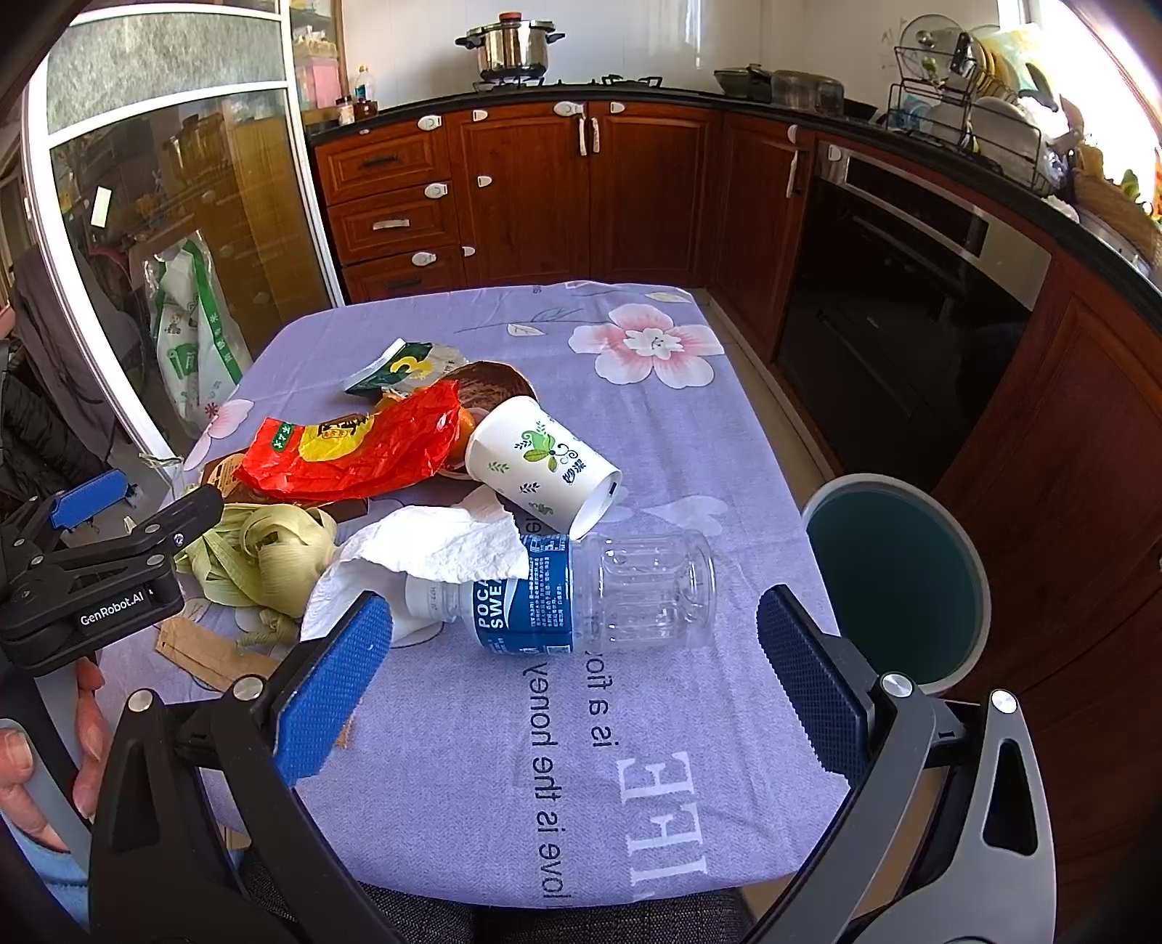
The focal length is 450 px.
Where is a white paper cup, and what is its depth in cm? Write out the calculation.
Position in the image: (522, 454)
Edges: (514, 502), (569, 432)
Size in the image = √((569 - 514)² + (502 - 432)²) = 89 px
True size ≈ 5.4 cm
Distance from the camera = focal length · true size / size in the image = 450 · 5.4 / 89 = 27.3 cm
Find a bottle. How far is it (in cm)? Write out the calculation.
Position in the image: (590, 595)
Edges: (558, 534), (561, 652)
Size in the image = √((561 - 558)² + (652 - 534)²) = 118 px
True size ≈ 5.8 cm
Distance from the camera = focal length · true size / size in the image = 450 · 5.8 / 118 = 22.1 cm
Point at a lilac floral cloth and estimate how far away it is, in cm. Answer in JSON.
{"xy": [582, 778], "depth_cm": 18.6}
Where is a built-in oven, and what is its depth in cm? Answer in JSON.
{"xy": [913, 293], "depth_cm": 52.5}
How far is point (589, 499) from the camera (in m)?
0.25
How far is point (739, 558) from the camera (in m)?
0.28
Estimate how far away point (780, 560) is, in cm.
27.2
